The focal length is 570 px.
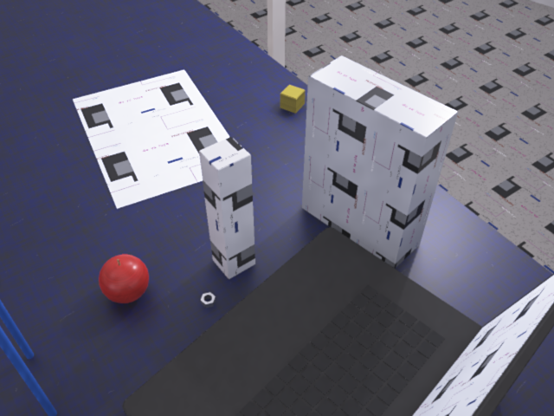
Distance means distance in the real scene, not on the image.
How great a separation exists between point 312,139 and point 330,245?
14.6 centimetres

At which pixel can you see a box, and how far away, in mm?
[372,157], 654 mm

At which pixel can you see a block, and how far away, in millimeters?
(292, 99), 954 millimeters

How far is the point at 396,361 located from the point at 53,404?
0.38 meters

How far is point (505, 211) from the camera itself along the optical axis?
79.68 inches

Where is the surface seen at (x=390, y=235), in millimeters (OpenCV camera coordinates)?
(142, 34, 707)

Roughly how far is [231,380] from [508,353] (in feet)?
0.99

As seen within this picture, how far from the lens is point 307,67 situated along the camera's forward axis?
266.0 cm

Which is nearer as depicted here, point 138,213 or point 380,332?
point 380,332

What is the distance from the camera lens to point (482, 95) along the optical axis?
98.57 inches

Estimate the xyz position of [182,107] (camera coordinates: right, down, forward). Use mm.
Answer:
(-166, -176, 985)

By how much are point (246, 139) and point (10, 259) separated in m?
0.40

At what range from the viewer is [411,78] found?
8.517 feet

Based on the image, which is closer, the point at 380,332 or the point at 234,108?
the point at 380,332

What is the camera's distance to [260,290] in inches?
27.78

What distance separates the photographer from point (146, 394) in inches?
24.08

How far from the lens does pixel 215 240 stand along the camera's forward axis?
0.70 metres

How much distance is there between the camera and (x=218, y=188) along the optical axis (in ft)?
2.02

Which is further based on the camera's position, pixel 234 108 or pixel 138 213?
pixel 234 108
